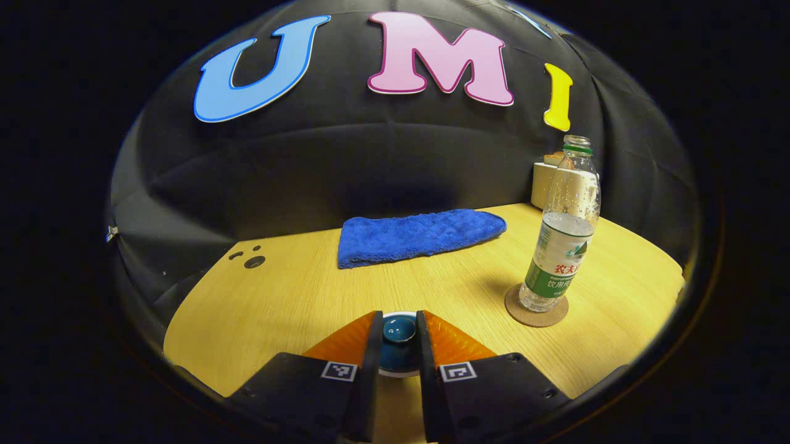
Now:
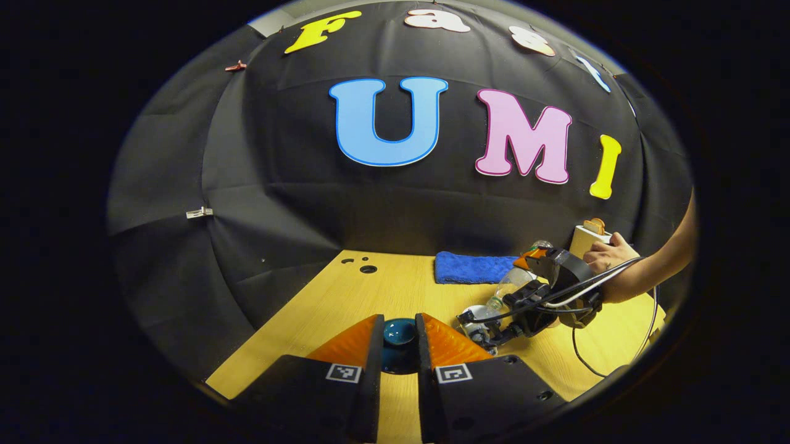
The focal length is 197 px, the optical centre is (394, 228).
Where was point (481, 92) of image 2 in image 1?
[375, 15]
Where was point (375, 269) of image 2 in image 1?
[263, 260]
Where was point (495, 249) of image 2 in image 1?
[428, 203]
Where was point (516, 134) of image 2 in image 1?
[427, 48]
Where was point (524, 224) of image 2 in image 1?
[464, 162]
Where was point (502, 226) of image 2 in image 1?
[430, 167]
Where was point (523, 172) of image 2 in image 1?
[446, 89]
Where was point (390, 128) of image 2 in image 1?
[249, 73]
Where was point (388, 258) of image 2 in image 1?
[283, 241]
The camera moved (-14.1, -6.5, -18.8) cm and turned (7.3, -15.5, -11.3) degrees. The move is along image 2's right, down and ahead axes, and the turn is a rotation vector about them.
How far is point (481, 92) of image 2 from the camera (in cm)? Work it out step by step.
Same point in image 1: (375, 15)
Lens distortion: too large to triangulate
Estimated depth ≈ 40.0 cm
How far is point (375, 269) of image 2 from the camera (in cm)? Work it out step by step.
Same point in image 1: (263, 260)
Lens distortion: too large to triangulate
Estimated depth ≈ 61.0 cm
